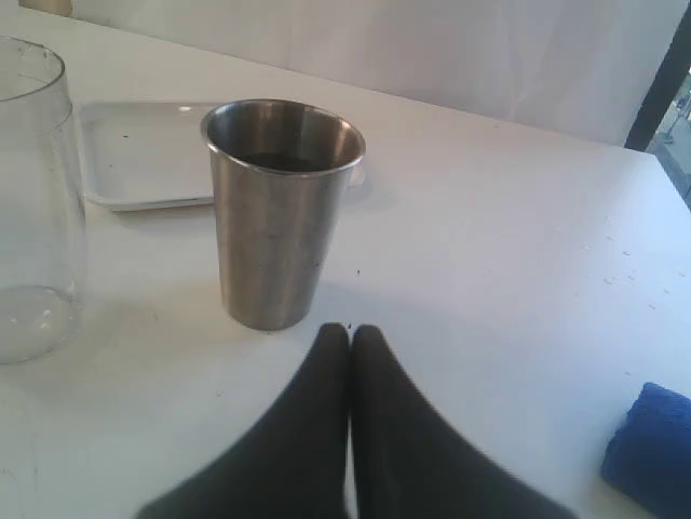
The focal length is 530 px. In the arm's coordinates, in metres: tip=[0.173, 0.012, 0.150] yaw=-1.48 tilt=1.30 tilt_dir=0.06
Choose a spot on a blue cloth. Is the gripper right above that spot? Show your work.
Blue cloth: at (646, 464)
Going straight down, the gripper lands: below the picture
Offset right in the picture ≈ 0.174 m
Offset up in the picture ≈ 0.077 m
Picture right, in the arm's axes = (cos(yaw), sin(yaw)) = (cos(-1.48), sin(-1.48)) = (0.091, -0.996)
Picture up, in the arm's axes = (-sin(yaw), cos(yaw)) = (0.996, 0.091)
Move = offset right · picture right + offset up · picture up = 0.174 · (0.091, -0.996) + 0.077 · (0.996, 0.091) = (0.093, -0.166) m
Target = tip + move = (0.173, 0.012) + (0.093, -0.166) = (0.266, -0.154) m
Distance to move = √(0.093² + (-0.166)²) = 0.190 m
Lined up (within 0.02 m)? 0.190 ≥ 0.02, so no
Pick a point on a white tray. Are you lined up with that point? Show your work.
White tray: at (145, 151)
Going straight down, the gripper lands: below the picture
Offset right in the picture ≈ -0.168 m
Offset up in the picture ≈ 0.375 m
Picture right, in the arm's axes = (cos(yaw), sin(yaw)) = (cos(-1.48), sin(-1.48)) = (0.091, -0.996)
Picture up, in the arm's axes = (-sin(yaw), cos(yaw)) = (0.996, 0.091)
Move = offset right · picture right + offset up · picture up = -0.168 · (0.091, -0.996) + 0.375 · (0.996, 0.091) = (0.358, 0.201) m
Target = tip + move = (0.173, 0.012) + (0.358, 0.201) = (0.531, 0.213) m
Distance to move = √(0.358² + 0.201²) = 0.411 m
Lined up (within 0.02 m)? 0.411 ≥ 0.02, so no
